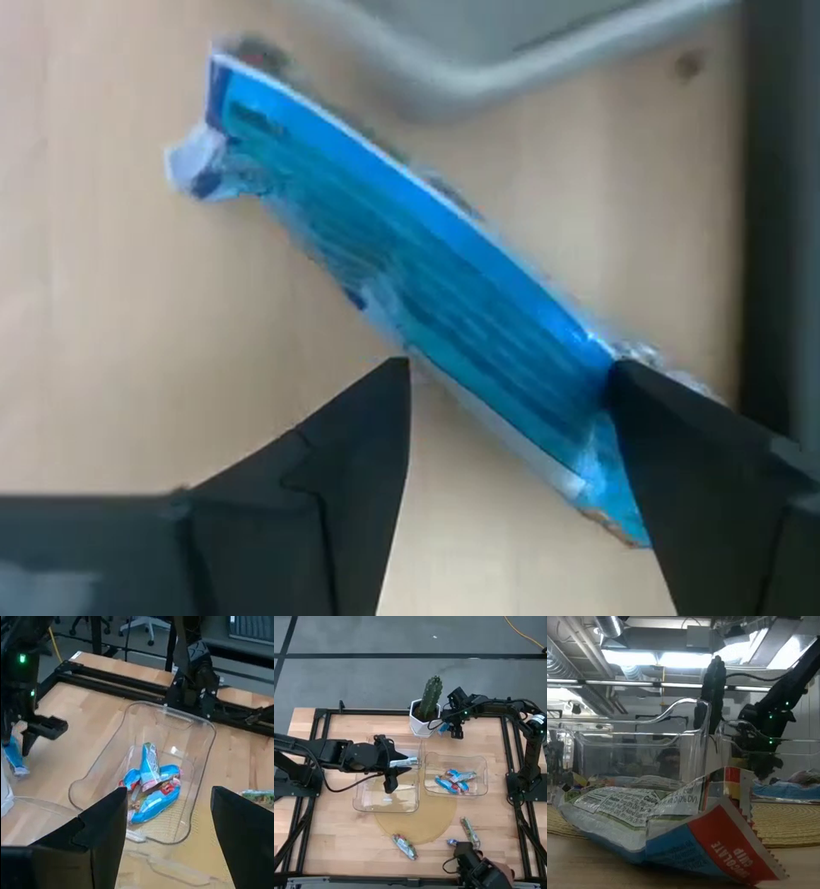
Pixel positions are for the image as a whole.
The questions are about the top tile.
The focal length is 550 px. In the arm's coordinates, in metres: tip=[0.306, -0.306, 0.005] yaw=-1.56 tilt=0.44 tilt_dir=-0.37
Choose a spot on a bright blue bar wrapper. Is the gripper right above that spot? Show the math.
Bright blue bar wrapper: at (408, 257)
Going straight down, the gripper lands at: (511, 398)
Gap right in the image ≈ -0.023 m
Gap up in the image ≈ 0.025 m
Image right, in the arm's axes = (cos(yaw), sin(yaw)) = (cos(-1.56), sin(-1.56)) = (0.011, -1.000)
Image up, in the arm's axes = (-sin(yaw), cos(yaw)) = (1.000, 0.011)
Move = gap right × image right + gap up × image up = -0.023 × (0.011, -1.000) + 0.025 × (1.000, 0.011) = (0.025, 0.023) m
New position = tip + move = (0.306, -0.306) + (0.025, 0.023) = (0.331, -0.283) m
Distance to move = √(0.025² + 0.023²) = 0.034 m
Lined up (within 0.02 m)? 0.034 ≥ 0.02, so no
